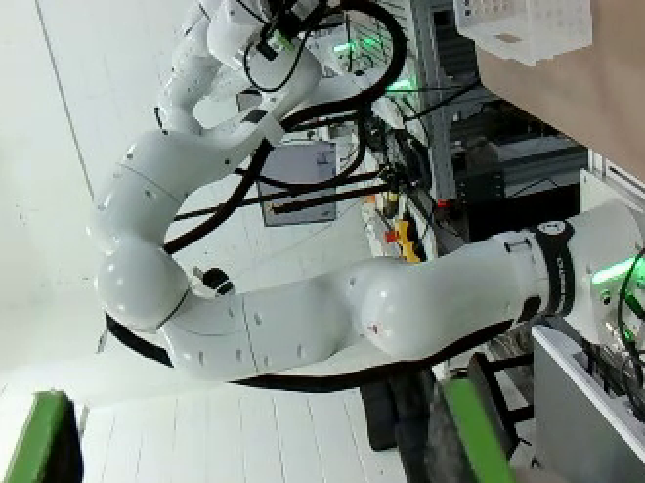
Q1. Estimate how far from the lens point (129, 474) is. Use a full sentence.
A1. The camera is separated from point (129, 474) by 3.32 meters.

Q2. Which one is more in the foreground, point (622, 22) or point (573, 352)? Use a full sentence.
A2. Of point (622, 22) and point (573, 352), the one in front from the camera's view is point (622, 22).

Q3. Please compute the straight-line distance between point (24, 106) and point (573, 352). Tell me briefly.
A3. Straight-line distance, point (24, 106) to point (573, 352): 3.99 meters.

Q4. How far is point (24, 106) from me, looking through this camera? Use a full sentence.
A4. Looking through the camera, point (24, 106) is about 4.19 meters away.

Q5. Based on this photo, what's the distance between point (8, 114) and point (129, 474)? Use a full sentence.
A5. The distance of point (8, 114) from point (129, 474) is about 2.42 meters.

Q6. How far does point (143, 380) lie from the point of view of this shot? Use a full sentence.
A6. The photo places point (143, 380) at a depth of 4.01 meters.

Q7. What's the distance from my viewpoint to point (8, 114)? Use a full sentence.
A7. From the viewpoint of this photo, point (8, 114) is 4.19 meters away.

